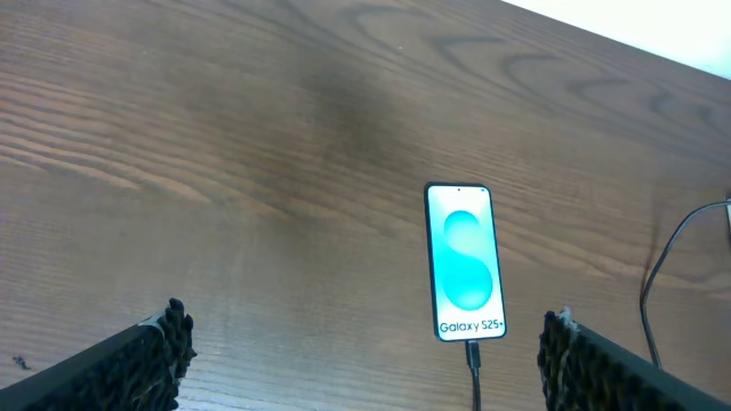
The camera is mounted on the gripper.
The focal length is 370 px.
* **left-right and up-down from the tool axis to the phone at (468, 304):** 10.0cm to the right, 17.7cm down
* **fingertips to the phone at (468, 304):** 29.8cm
